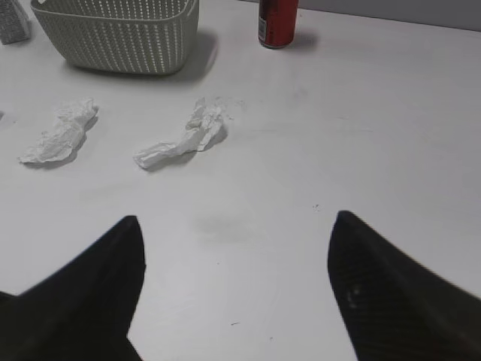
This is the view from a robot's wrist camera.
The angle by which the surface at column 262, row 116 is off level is 0 deg.
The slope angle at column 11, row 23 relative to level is 85 deg.
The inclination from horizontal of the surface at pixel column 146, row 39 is 85 deg.
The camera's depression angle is 53 deg.
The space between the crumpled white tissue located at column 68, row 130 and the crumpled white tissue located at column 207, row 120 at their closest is 0.07 m.
